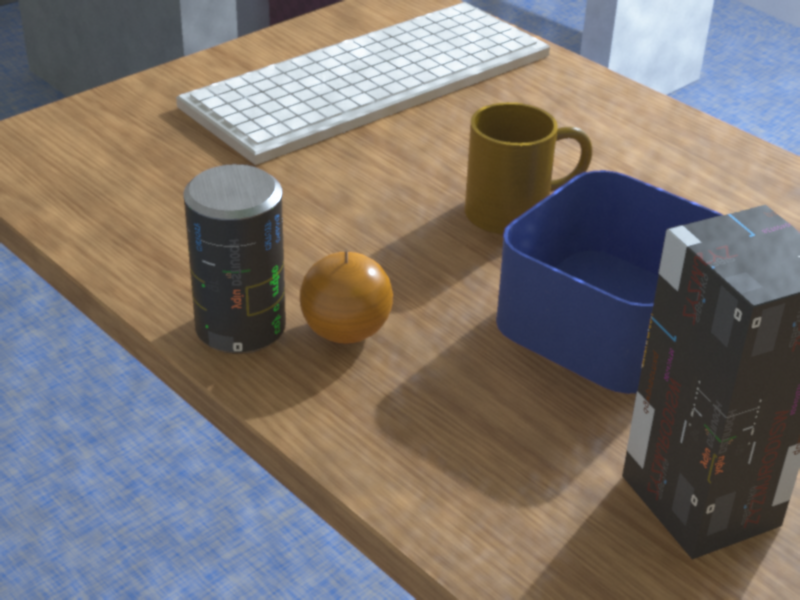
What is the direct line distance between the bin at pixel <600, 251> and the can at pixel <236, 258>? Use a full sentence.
The Euclidean distance from the bin at pixel <600, 251> to the can at pixel <236, 258> measures 0.316 meters.
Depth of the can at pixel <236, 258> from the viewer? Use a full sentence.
The can at pixel <236, 258> has a depth from the camera of 0.866 meters.
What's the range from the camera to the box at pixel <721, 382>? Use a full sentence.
In camera coordinates, the box at pixel <721, 382> has a depth of 0.704 meters.
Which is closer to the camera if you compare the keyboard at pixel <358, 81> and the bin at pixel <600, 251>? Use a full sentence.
In the comparison between the keyboard at pixel <358, 81> and the bin at pixel <600, 251>, the closer to the camera is the bin.
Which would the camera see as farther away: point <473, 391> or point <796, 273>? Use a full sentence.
Seen from the camera, of point <473, 391> and point <796, 273> the further one is point <473, 391>.
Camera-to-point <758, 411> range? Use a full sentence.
The photo places point <758, 411> at a depth of 0.718 meters.
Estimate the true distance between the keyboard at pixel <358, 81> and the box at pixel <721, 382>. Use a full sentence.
The 3D distance between the keyboard at pixel <358, 81> and the box at pixel <721, 382> comes to 0.615 meters.
